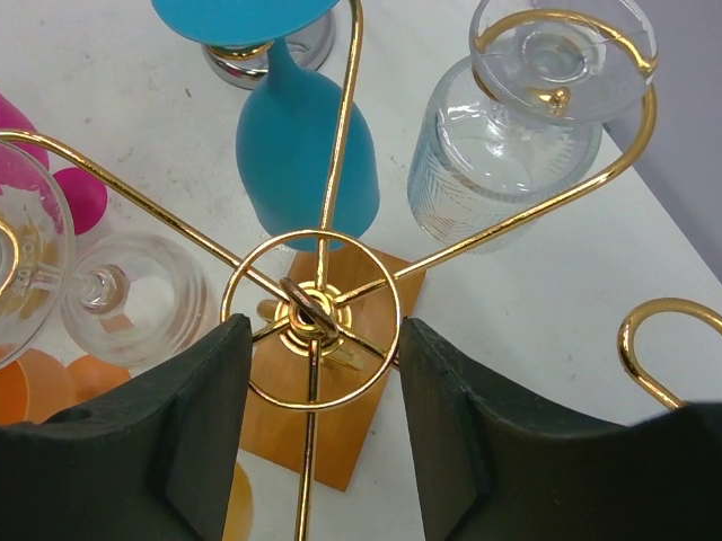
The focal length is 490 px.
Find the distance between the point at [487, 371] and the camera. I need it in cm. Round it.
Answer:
It's 10 centimetres away.
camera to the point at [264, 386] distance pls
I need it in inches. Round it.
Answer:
Around 18 inches.
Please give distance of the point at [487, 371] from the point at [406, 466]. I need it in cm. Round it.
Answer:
I get 38 centimetres.
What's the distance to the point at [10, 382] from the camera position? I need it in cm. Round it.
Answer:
Its depth is about 30 centimetres.
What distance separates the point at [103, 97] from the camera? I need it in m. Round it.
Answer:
Roughly 0.51 metres.
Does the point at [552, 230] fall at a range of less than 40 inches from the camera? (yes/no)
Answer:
Yes
